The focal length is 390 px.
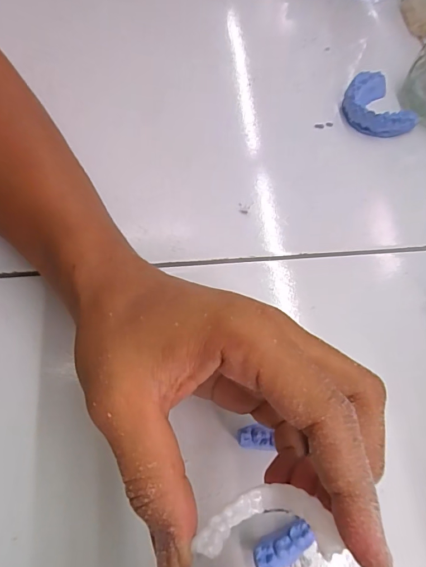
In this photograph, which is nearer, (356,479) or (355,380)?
(356,479)

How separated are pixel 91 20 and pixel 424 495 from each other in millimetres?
640

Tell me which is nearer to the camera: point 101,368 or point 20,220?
point 101,368

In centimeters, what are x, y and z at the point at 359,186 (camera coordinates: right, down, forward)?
(26.4, -17.2, 69.2)

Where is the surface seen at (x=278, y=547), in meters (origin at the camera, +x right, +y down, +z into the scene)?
(0.032, 0.130, 0.178)

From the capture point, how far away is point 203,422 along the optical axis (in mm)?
214

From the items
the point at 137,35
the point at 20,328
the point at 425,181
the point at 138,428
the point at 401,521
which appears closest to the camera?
the point at 138,428

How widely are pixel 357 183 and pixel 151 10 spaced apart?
41.2 cm

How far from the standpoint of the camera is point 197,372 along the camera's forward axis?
0.152 metres

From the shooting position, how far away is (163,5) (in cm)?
50.7

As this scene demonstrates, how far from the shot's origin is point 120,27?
1.764 feet

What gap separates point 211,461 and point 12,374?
133 mm

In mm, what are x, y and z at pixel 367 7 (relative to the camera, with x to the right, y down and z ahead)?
(164, -289, 422)

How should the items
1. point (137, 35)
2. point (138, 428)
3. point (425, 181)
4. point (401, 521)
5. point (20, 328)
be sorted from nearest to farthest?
point (138, 428) < point (401, 521) < point (20, 328) < point (137, 35) < point (425, 181)

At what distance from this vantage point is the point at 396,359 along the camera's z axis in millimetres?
240

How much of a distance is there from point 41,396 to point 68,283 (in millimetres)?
89

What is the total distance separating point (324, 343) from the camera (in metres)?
0.165

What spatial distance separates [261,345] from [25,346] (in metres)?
0.172

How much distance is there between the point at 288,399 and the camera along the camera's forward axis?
132 mm

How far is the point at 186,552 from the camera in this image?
129mm

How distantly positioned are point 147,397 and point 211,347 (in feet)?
0.101

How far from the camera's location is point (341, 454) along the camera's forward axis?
12.1 centimetres

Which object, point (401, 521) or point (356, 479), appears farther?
point (401, 521)
